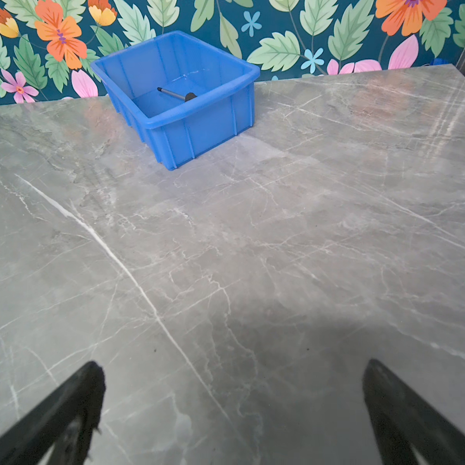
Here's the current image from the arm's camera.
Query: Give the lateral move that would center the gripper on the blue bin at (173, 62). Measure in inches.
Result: 2.9 in to the left
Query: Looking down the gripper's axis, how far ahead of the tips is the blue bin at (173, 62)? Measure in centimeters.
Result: ~39.3 cm
